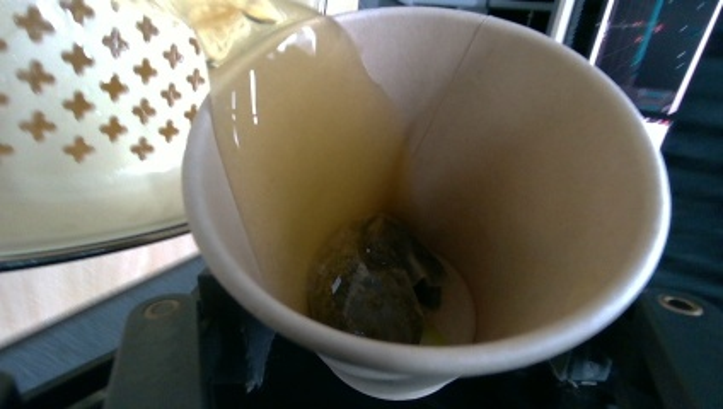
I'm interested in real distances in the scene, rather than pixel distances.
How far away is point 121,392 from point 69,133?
0.297ft

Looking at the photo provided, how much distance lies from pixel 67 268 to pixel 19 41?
16.1cm

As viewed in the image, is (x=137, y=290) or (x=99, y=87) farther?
(x=137, y=290)

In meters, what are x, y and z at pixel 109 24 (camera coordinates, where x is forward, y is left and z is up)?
(0.108, 0.074, 0.053)

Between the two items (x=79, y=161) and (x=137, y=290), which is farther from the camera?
(x=137, y=290)

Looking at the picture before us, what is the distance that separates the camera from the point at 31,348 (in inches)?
7.95

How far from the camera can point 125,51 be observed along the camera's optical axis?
0.374 feet

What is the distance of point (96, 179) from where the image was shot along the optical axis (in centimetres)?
11.3

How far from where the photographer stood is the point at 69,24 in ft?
0.326

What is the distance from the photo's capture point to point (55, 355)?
211 millimetres

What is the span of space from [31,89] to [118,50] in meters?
0.026

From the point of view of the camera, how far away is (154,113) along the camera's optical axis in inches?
4.98

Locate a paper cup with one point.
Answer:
[427,205]

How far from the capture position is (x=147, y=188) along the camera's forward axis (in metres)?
0.125

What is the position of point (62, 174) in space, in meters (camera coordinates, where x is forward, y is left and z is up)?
(0.106, 0.086, 0.009)

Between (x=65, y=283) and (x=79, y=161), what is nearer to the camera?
(x=79, y=161)

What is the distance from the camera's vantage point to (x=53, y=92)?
101 mm
